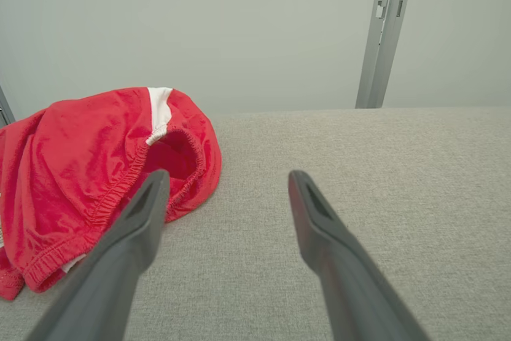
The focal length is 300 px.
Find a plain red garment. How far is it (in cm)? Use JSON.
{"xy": [67, 161], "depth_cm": 27.2}
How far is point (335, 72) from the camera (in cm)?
76.5
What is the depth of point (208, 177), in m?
0.315
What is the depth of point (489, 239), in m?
0.249
